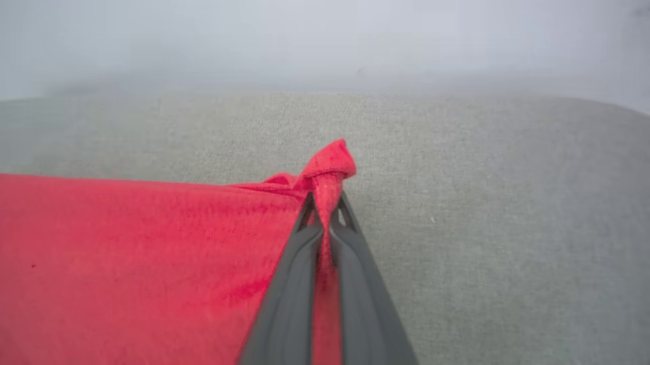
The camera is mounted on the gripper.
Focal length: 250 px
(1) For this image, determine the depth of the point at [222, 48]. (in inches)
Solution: 16 in
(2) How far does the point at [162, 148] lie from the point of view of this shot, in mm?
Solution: 264 mm
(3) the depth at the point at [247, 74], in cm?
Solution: 45 cm
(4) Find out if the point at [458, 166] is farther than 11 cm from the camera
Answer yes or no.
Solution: Yes
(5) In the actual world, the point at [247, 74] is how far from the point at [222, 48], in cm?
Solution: 6 cm
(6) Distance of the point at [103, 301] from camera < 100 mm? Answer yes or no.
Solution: No
